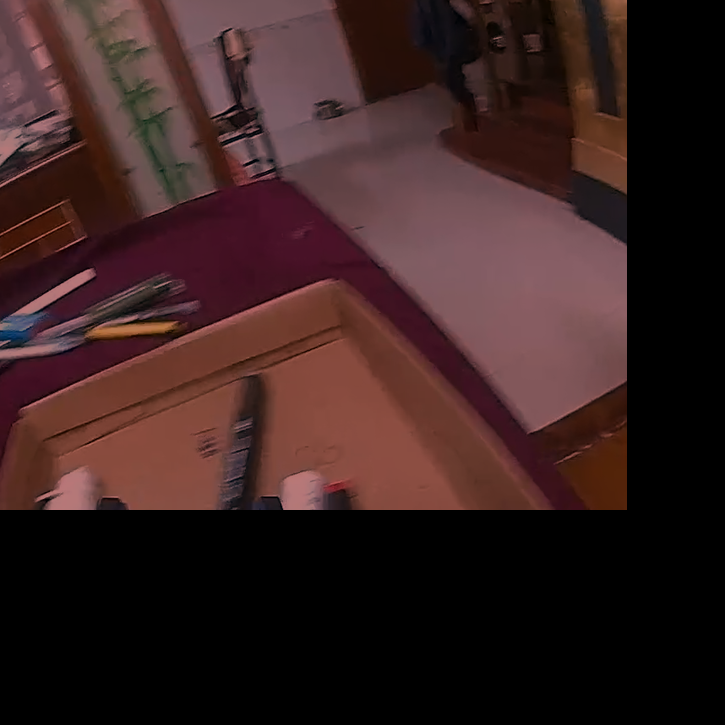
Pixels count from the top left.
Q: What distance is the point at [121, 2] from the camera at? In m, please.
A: 1.15m
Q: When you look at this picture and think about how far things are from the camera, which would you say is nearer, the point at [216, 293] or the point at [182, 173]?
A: The point at [216, 293]
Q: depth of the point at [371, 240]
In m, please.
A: 2.21m
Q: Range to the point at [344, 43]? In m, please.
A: 4.60m
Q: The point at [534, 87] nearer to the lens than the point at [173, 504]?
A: Nope
